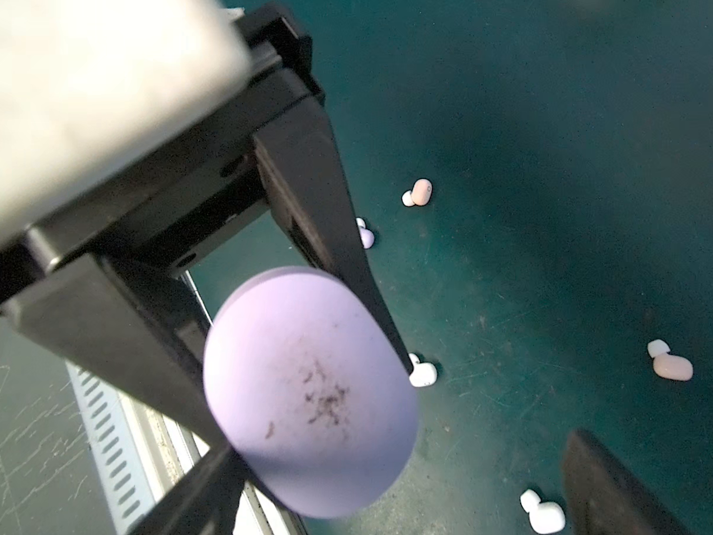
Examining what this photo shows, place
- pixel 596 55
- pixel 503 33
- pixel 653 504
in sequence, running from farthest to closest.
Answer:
pixel 503 33, pixel 596 55, pixel 653 504

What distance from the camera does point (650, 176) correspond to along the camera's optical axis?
28.0 centimetres

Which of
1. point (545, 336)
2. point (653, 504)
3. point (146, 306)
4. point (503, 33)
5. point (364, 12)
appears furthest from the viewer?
point (364, 12)

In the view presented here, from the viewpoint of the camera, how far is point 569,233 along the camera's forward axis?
292mm

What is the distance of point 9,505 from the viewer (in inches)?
16.10

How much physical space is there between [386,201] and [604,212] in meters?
0.177

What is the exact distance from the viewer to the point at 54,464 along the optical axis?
403 millimetres

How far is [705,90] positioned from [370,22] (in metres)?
0.311

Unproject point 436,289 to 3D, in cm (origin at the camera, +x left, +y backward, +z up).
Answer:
(-6.7, -32.0, -1.5)

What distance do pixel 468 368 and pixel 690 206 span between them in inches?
7.83

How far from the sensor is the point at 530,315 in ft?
0.956

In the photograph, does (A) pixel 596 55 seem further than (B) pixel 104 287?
Yes

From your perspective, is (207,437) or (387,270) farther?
(387,270)

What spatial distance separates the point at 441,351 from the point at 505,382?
5.1cm

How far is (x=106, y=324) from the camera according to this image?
89 millimetres

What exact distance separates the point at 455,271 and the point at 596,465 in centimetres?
24.3

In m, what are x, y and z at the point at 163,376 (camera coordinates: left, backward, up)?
(0.042, -0.094, -0.022)

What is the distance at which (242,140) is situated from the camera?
0.096 meters

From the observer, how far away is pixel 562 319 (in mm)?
284

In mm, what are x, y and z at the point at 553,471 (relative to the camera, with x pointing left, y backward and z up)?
(-134, -269, -127)

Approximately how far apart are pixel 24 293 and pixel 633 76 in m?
0.398

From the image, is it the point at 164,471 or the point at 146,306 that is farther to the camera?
the point at 164,471

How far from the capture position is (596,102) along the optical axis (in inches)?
11.99
